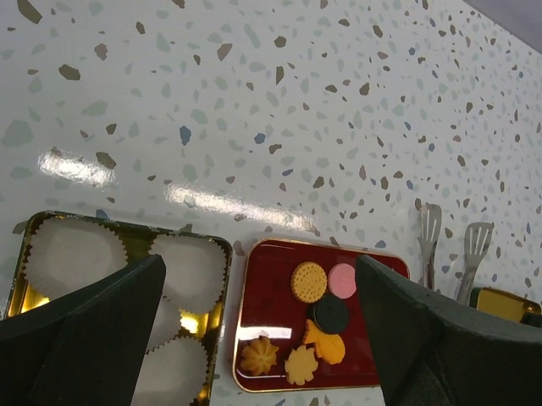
To put the pink cookie where the gold tray at <200, 326> is, should it go right or left in the photo?
Left
In the wrist camera's frame, what's the left/right, up/down and forward/back translation from the pink cookie at <341, 278> to the red tray at <272, 313>? No need to be exact.
9 centimetres to the left, 3 centimetres down, 4 centimetres back
